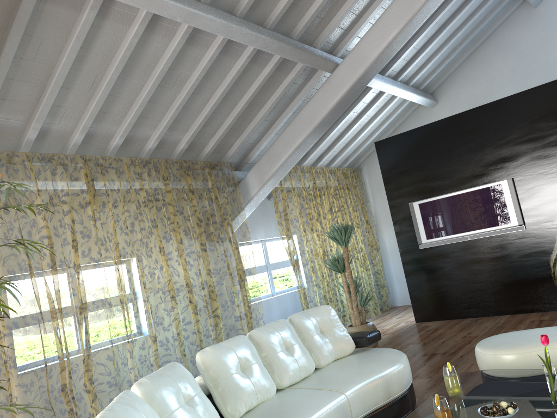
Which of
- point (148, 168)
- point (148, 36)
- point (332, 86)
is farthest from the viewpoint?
point (148, 168)

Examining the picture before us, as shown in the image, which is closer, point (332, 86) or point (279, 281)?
point (332, 86)

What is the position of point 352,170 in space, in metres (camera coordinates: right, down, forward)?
(2.39, -1.25, 15.52)

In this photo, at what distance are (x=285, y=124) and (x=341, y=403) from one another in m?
4.26

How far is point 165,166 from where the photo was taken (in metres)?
10.2

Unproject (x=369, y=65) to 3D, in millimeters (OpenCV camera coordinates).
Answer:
(980, -1557, 5220)

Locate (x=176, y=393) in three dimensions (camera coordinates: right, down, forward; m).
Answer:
(-0.52, 0.94, 2.46)

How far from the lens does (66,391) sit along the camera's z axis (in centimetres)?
1154

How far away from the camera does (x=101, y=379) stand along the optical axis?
28.2ft

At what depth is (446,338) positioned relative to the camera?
537 cm

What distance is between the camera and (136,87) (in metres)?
4.44

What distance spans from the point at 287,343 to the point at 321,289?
9.88m

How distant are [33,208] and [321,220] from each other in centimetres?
777

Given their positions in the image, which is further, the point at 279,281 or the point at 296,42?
the point at 279,281

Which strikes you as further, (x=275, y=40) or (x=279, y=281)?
(x=279, y=281)

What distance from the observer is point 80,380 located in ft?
27.7

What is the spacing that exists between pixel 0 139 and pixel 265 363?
2.92 meters

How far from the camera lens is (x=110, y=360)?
28.5ft

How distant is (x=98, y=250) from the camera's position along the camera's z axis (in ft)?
29.9

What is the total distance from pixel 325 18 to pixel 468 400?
3994 mm

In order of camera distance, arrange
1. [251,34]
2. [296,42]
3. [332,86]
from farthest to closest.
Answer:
1. [332,86]
2. [296,42]
3. [251,34]

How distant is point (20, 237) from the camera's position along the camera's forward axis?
8920 mm

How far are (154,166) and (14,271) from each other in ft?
11.0
